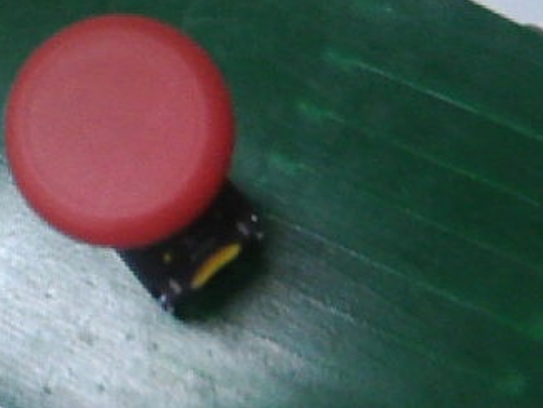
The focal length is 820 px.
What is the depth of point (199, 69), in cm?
14.2
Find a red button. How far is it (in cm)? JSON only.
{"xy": [119, 109], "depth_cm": 14.2}
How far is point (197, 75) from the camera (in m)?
0.142
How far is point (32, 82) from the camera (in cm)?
14.4
